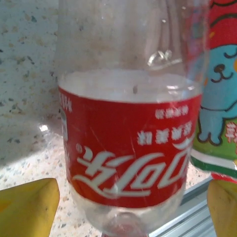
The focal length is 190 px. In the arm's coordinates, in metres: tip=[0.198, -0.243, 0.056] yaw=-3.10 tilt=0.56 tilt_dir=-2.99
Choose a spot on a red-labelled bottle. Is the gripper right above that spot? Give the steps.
Red-labelled bottle: pixel (130, 164)
Spot straight below the gripper: (132, 189)
Error right in the image ≈ -0.009 m
Error up in the image ≈ 0.027 m
Image right, in the arm's axes = (cos(yaw), sin(yaw)) = (cos(-3.10), sin(-3.10)) = (-0.999, -0.042)
Image up, in the arm's axes = (-sin(yaw), cos(yaw)) = (0.042, -0.999)
Move = error right × image right + error up × image up = -0.009 × (-0.999, -0.042) + 0.027 × (0.042, -0.999) = (0.010, -0.027) m
Target = tip + move = (0.198, -0.243) + (0.010, -0.027) = (0.208, -0.270) m
Length of the move = √(0.010² + (-0.027)²) = 0.029 m
Lined up (within 0.02 m)? 0.029 ≥ 0.02, so no
